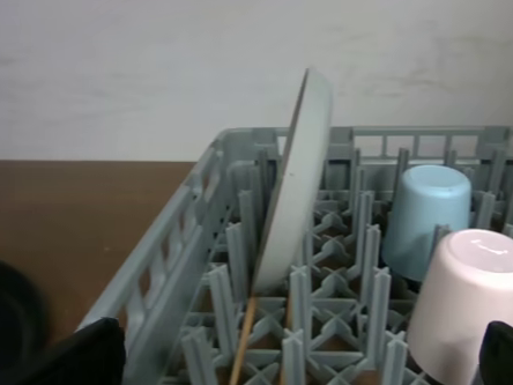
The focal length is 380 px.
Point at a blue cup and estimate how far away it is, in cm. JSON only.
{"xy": [433, 194], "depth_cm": 29.6}
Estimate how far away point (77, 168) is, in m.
0.638
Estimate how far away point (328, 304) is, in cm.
32.2
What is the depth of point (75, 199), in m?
0.540
